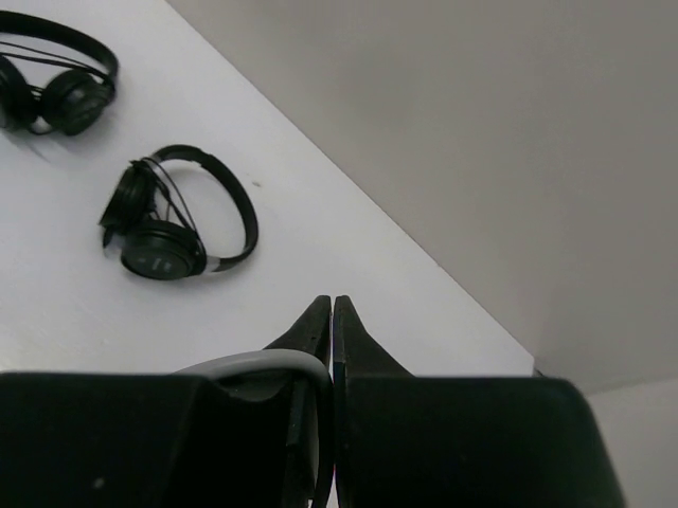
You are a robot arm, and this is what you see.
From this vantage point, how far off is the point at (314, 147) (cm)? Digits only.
65.6

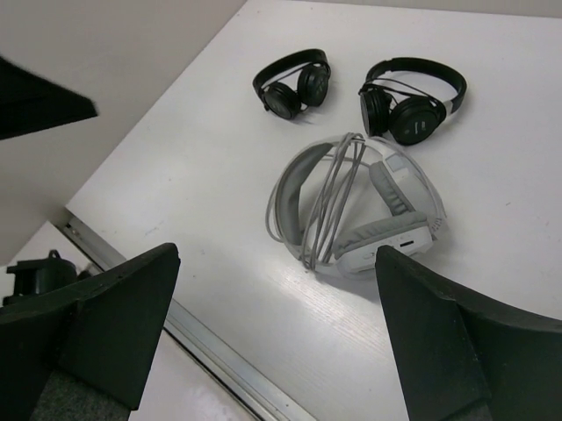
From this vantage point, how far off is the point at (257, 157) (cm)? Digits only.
61.6

